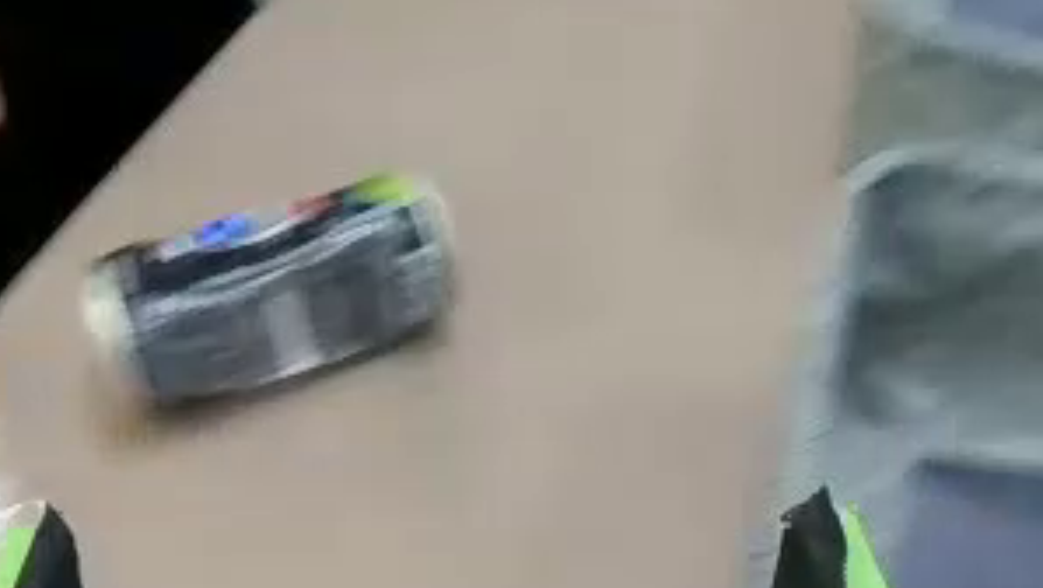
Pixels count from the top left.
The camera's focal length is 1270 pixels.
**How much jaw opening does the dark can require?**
Close to 0.055 m.

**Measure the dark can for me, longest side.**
Somewhere around 0.115 m.

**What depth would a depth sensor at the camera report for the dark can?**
Around 0.392 m.

